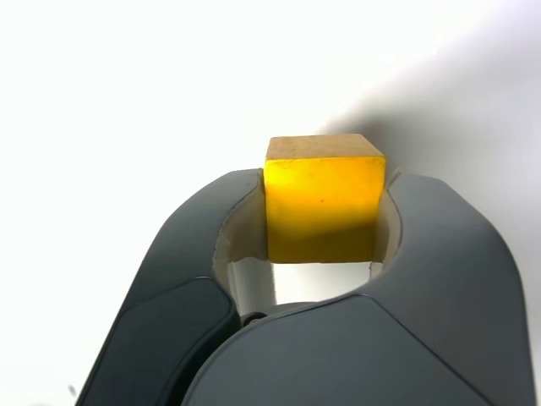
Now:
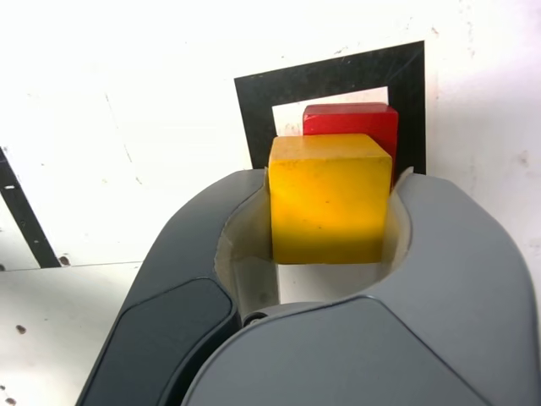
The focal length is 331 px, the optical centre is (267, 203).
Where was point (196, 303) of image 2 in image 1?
on the gripper
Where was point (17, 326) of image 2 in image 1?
out of view
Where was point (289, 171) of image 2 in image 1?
moved
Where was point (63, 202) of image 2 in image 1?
out of view
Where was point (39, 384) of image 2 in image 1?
out of view
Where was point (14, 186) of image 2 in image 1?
out of view
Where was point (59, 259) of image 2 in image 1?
out of view
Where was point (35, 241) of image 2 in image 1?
out of view
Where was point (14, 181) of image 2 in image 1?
out of view
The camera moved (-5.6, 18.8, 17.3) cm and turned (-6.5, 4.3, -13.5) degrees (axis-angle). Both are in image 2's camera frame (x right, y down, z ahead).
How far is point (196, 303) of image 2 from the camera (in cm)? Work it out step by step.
Same point in image 1: it moves with the camera, so can't triangulate
Depth ≈ 7.0 cm
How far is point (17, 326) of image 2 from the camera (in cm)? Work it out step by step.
Same point in image 1: out of view, so can't triangulate
Depth ≈ 29.6 cm
